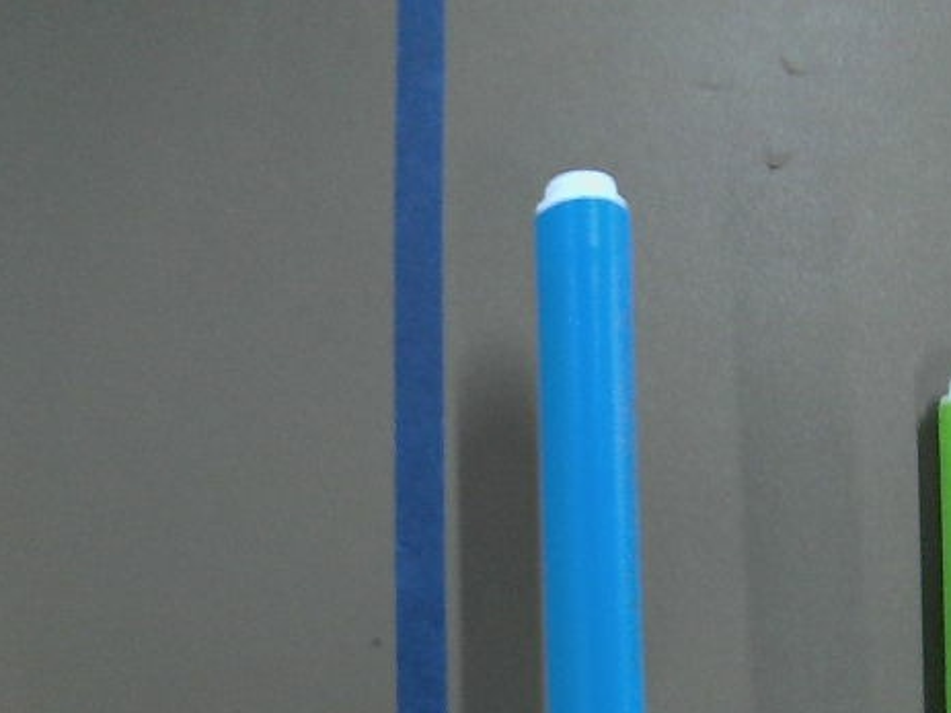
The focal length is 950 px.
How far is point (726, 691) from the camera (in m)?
0.188
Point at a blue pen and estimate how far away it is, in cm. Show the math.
Position in the image: (586, 251)
Endpoints: (545, 577), (640, 575)
Apparent size = √((640 − 545)² + (577 − 575)²) = 95 px
Physical size ≈ 1.5 cm
Distance = focal length × physical size / apparent size = 950 × 1.5 / 95 = 15.0 cm
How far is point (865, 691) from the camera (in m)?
0.188
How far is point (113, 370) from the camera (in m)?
0.194
